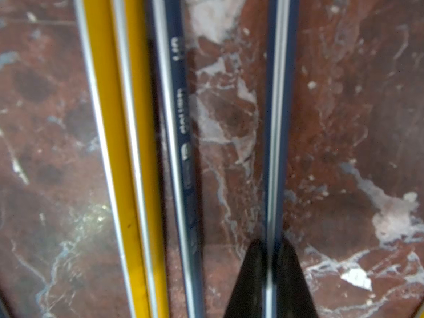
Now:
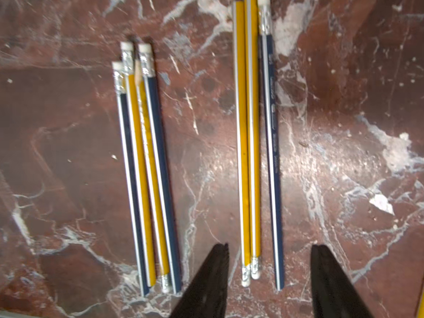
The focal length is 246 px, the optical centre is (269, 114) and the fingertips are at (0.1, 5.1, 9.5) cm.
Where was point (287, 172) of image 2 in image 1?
[216, 245]
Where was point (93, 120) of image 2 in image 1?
out of view
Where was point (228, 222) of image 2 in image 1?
[114, 309]
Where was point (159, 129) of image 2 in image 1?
out of view
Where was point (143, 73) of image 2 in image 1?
out of view
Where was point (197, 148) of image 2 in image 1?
[30, 206]
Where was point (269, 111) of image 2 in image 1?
[175, 155]
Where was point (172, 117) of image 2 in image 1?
out of view
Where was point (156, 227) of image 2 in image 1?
out of view
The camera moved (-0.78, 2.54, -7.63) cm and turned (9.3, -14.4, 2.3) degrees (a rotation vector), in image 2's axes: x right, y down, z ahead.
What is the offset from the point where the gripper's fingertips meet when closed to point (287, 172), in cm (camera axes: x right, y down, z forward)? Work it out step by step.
Match in image 1: (216, 245)
Lens distortion: small
Corrected for the turn = (216, 245) rotated by (-9.3, 14.4, -2.3) degrees = (283, 299)
Parallax in y = 299 - 172 = 127 px
Pixels from centre = 299 - 114 = 185 px
Depth = (focal length · move down - pixels from centre · move ahead) / parallax = (246 · 2.54 - 185 · (-7.63)) / 127 = (624.84 - (-1411.55)) / 127 = 2036.39 / 127 = 16.0 cm
Right of the camera ≈ 1.2 cm
Down from the camera ≈ 3.6 cm
From the fingertips = (right, down, depth) - fingertips = (1.2, 3.6, 16.0) - (0.1, 5.1, 9.5) = (1.1, -1.5, 6.5) cm
Between the fingers? no
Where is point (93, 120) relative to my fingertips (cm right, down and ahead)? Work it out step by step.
Match in image 1: out of view, so can't triangulate
Depth ≈ 18.5 cm
Right of the camera = (x - centre x) · depth / focal length = (93 - 269) · 18.5 / 246 = -13.2 cm
Down from the camera = (y - centre y) · depth / focal length = (120 - 114) · 18.5 / 246 = 0.5 cm
From the fingertips = (right, down, depth) - fingertips = (-13.2, 0.5, 18.5) - (0.1, 5.1, 9.5) = (-13.3, -4.6, 9.0) cm
Between the fingers? no
